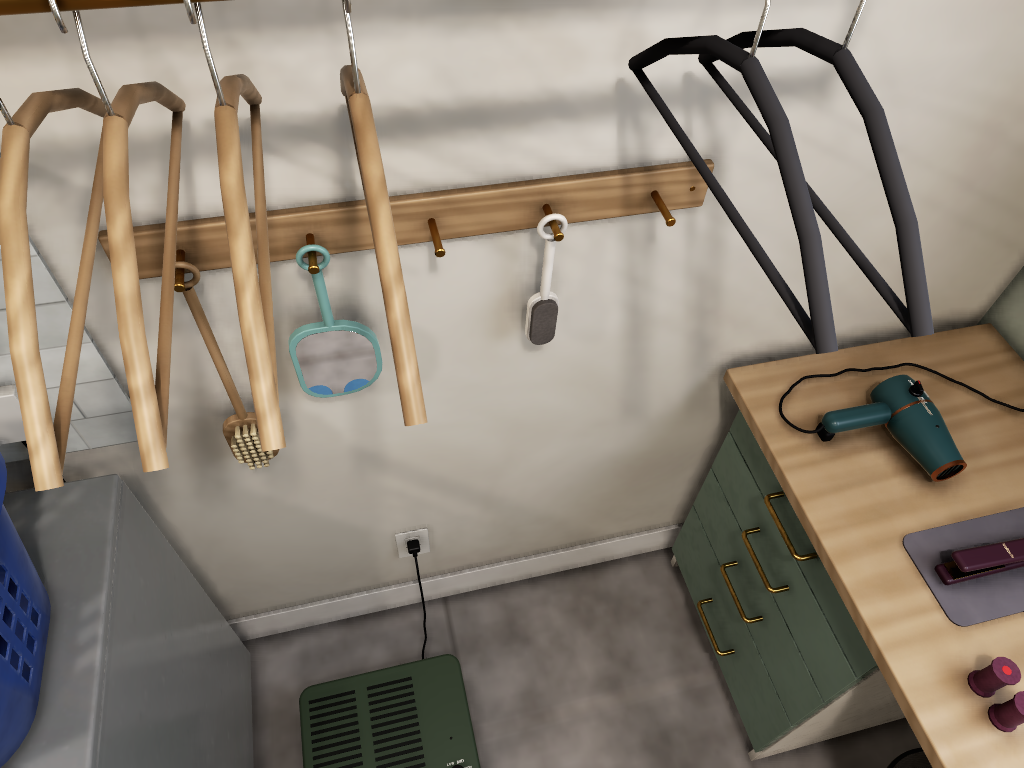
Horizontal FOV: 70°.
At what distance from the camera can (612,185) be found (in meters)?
0.943

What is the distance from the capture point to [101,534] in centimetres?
103.4

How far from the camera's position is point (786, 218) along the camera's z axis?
43.14 inches

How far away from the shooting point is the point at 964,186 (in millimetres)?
1138

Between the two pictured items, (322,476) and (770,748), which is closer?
(322,476)

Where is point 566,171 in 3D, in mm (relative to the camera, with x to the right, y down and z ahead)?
(69, -271, 928)

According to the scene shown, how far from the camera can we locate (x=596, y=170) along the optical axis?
93.8 cm

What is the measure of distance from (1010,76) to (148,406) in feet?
3.711

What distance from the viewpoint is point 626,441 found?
150.2cm

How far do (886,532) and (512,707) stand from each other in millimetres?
975

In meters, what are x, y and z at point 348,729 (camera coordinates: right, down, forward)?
(-0.350, 0.740, 1.561)

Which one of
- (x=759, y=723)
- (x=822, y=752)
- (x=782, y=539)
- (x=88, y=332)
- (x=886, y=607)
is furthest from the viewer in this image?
(x=822, y=752)

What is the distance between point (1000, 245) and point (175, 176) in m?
1.327

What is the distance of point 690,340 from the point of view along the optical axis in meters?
1.280

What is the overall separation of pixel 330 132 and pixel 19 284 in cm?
44.4

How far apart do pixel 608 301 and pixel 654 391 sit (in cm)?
30.0

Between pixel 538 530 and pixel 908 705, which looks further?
pixel 538 530

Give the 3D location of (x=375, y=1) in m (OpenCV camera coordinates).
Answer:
(-0.133, -0.374, 0.712)

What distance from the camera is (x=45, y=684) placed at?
0.907m

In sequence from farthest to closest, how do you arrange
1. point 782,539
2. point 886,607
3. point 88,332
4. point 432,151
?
point 782,539 > point 886,607 > point 88,332 > point 432,151

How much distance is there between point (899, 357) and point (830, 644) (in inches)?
21.51

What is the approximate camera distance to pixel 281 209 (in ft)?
2.841
